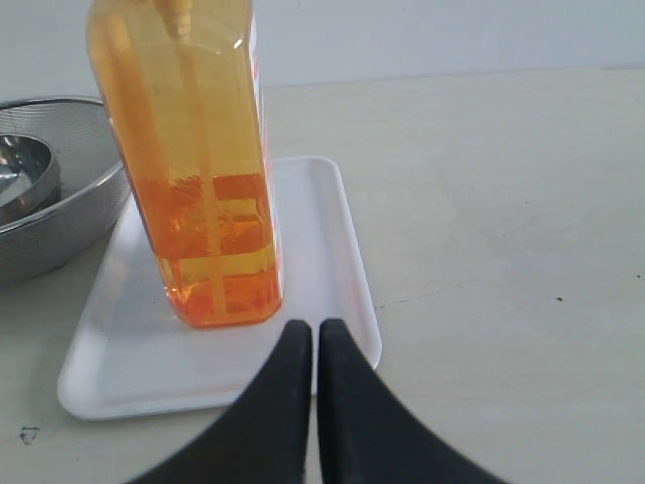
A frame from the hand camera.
Input: I want to know how far point (520, 171) is from the camera. (in metres) Round it.
Output: 0.47 m
Input: I want to know how far point (619, 168) is from the camera. (in metres) Round it.
Output: 0.47 m
Input: I want to know how far point (113, 147) is from the camera. (in metres) Round it.
Output: 0.45 m
Input: I want to know how far point (54, 275) is from the camera. (in metres) Round it.
Output: 0.39 m
Input: I want to know how far point (360, 114) is from the camera. (in metres) Round it.
Output: 0.59 m
Input: I want to know how far point (464, 217) is from the camera. (in metres) Round it.
Output: 0.42 m
Input: distance from point (464, 217) to point (217, 288) (metres)? Round it.
Output: 0.22 m
